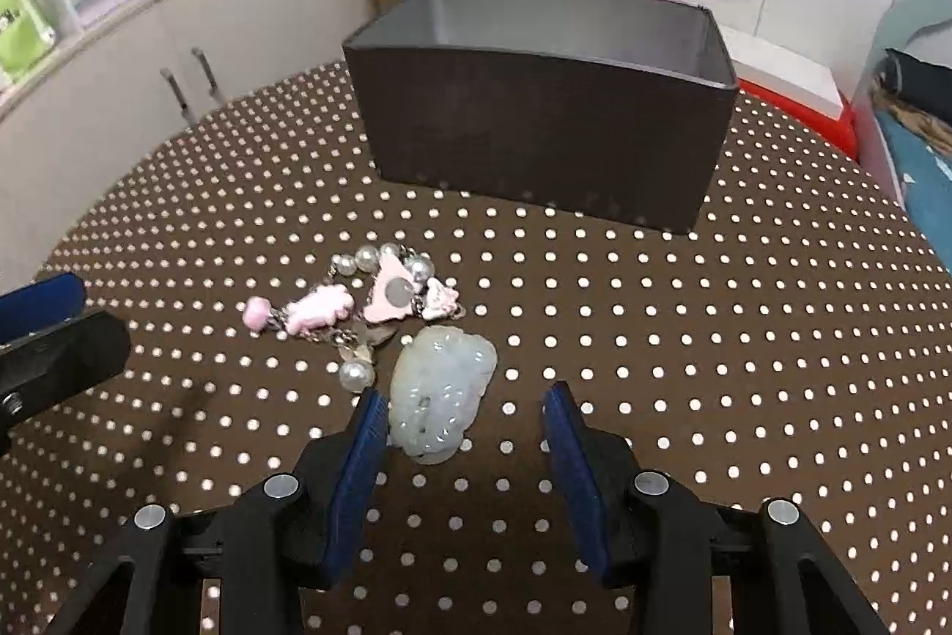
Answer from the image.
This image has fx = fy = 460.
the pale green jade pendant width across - 0.028 m.
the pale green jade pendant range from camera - 0.133 m.
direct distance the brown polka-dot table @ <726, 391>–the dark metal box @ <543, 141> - 0.109 m.
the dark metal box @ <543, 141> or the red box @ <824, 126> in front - The dark metal box.
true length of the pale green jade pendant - 0.042 m.
